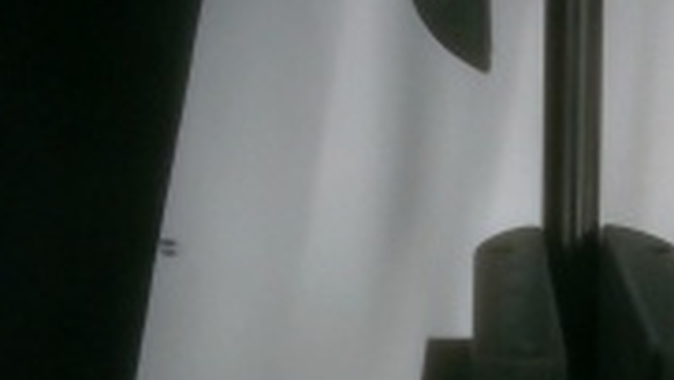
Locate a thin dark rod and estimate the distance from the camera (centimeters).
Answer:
(567, 16), 8.6 centimeters

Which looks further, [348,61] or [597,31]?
[348,61]

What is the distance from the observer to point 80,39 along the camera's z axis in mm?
186

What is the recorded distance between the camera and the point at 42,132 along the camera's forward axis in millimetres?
186

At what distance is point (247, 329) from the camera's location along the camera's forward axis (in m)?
0.15

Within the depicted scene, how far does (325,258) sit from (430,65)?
4.0 centimetres

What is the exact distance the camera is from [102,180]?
0.606 ft

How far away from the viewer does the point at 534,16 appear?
148 mm

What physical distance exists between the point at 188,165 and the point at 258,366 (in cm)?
3.7

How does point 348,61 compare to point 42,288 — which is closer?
point 348,61

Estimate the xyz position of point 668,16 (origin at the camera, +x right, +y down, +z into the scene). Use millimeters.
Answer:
(63, -33, 147)

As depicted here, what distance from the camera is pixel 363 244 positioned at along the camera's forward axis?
147 mm

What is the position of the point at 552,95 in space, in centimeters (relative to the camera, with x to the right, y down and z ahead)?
(2.4, -1.1, 8.8)

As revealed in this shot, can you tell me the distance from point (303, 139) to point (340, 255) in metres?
0.02

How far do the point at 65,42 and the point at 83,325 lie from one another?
0.06m

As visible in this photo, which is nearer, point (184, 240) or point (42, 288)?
point (184, 240)

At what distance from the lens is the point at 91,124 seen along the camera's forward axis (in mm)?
186

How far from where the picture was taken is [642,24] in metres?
0.15
